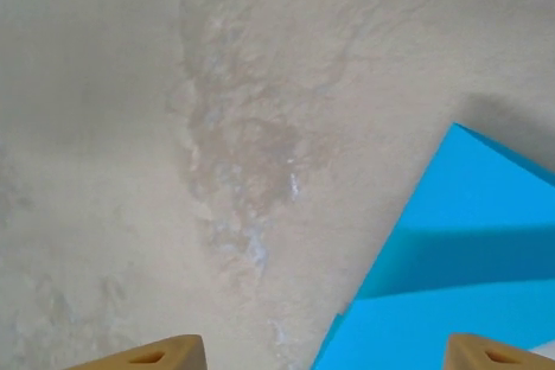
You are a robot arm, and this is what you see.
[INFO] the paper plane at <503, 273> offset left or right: Right 0.059 metres
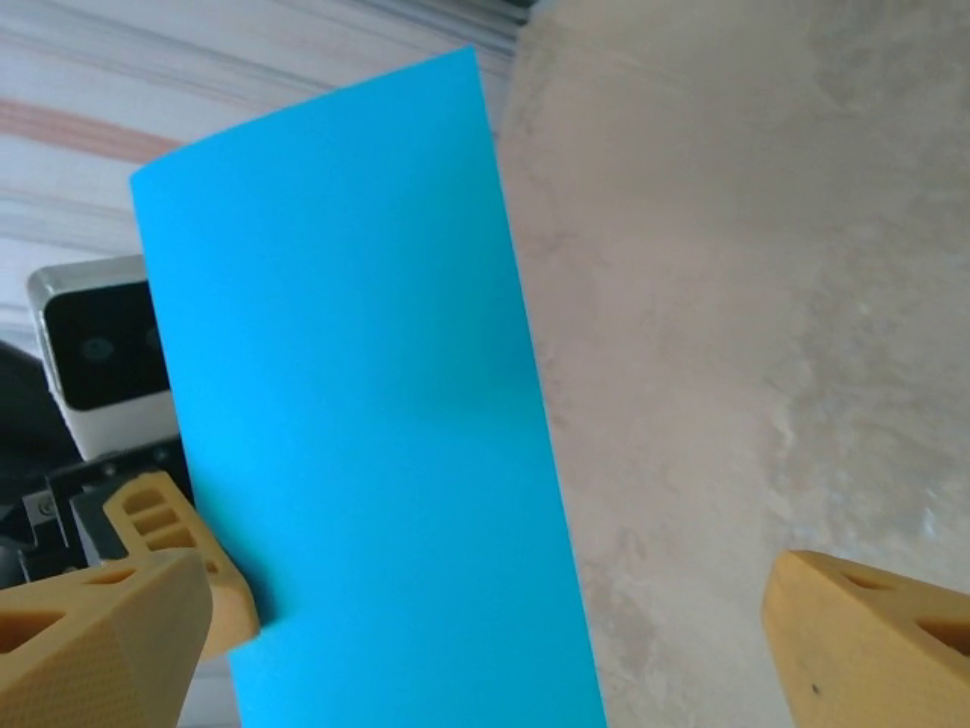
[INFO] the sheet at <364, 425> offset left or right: Left 0.029 metres
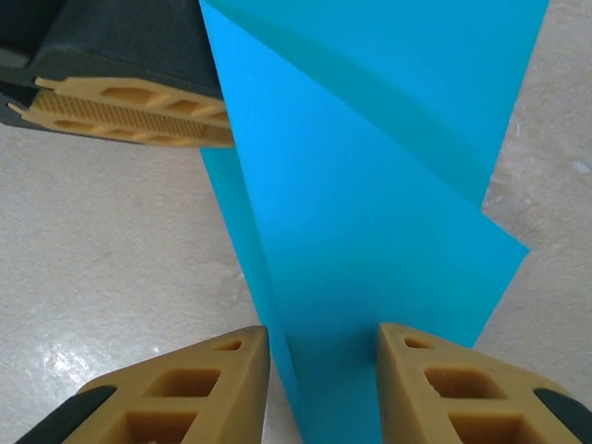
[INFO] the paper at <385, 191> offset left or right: Right 0.014 metres
